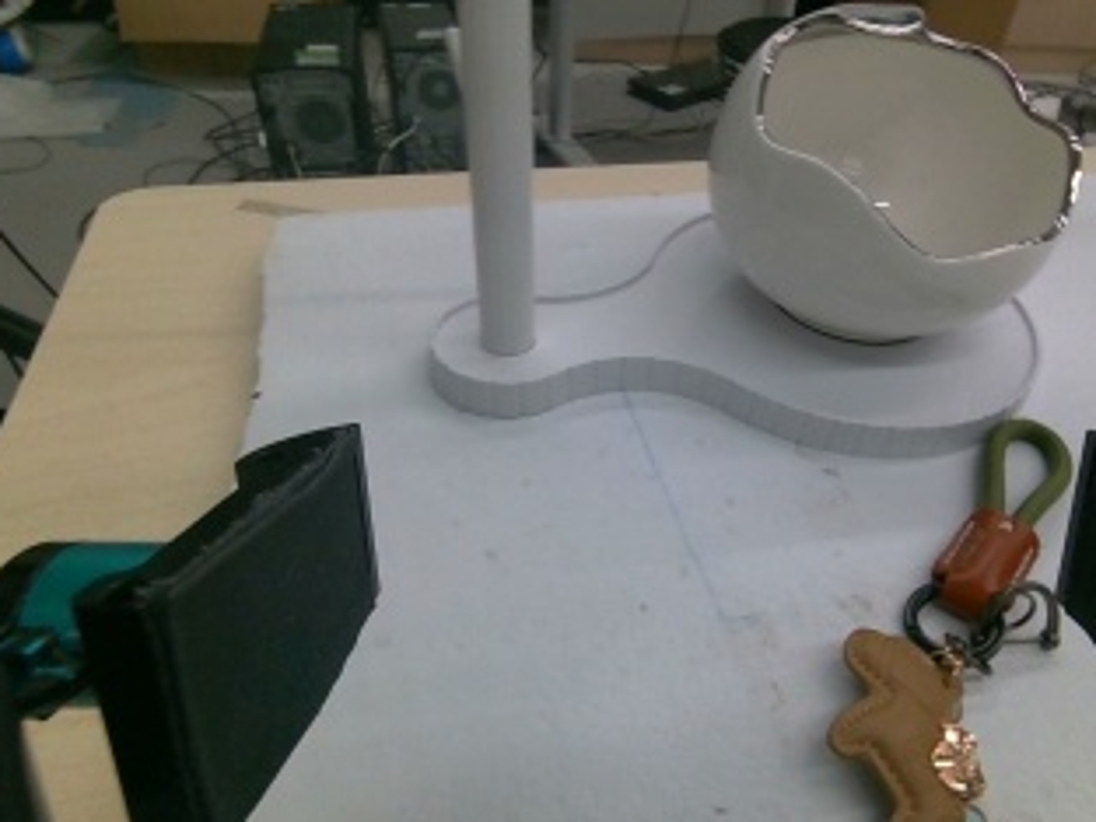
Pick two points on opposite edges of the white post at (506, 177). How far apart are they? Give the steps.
Real size ≈ 1.9 cm
Opposite edges: (470, 178), (530, 177)
Apparent size = sqrt((530 - 470)^2 + (178 - 177)^2) = 60 px
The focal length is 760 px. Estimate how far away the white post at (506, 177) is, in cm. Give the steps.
Distance = focal length * real size / apparent size = 760 * 1.9 / 60 = 24.1 cm
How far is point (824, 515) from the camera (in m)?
0.256
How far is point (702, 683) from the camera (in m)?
0.206
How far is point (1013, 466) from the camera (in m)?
0.282
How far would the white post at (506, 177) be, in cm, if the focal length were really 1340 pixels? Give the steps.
Distance = focal length * real size / apparent size = 1340 * 1.9 / 60 = 42.4 cm
